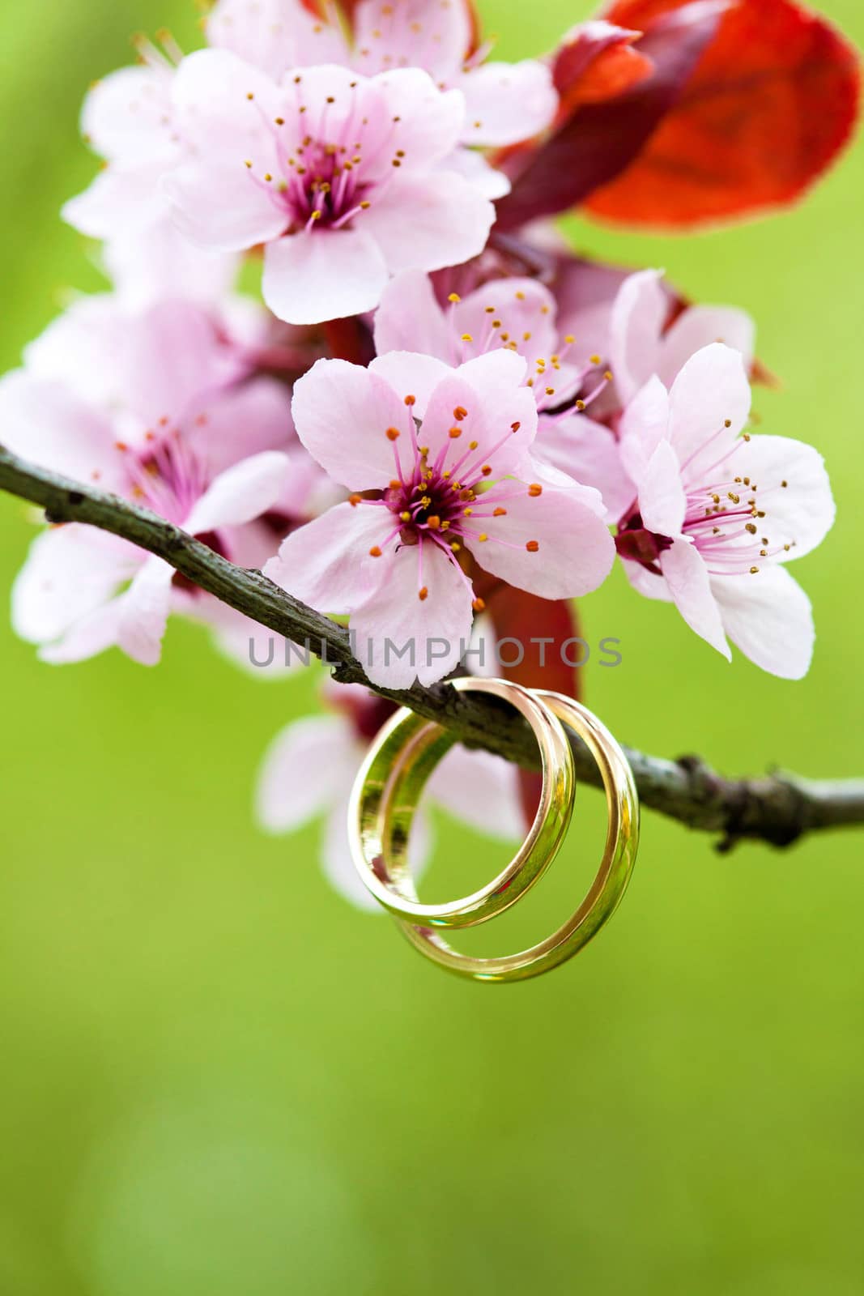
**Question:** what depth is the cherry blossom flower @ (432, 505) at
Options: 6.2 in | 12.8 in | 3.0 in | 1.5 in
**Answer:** 6.2 in

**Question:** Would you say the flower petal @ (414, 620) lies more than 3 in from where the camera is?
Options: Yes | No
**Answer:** Yes

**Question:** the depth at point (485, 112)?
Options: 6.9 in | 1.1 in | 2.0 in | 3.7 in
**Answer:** 6.9 in

